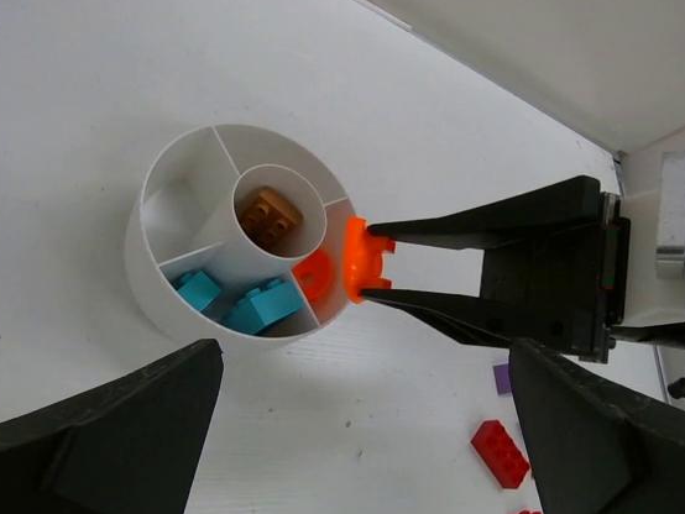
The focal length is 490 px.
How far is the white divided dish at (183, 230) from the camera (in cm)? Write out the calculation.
Actual size ≈ 15.0 cm
Edge pixels: (232, 351), (245, 125)
Size in pixels = √((245 - 232)² + (351 - 125)²) = 226 px
Depth = focal length · actual size / size in pixels = 490 · 15.0 / 226 = 32.5 cm
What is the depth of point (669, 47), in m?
0.692
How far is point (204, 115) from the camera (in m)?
0.410
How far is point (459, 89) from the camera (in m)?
0.646
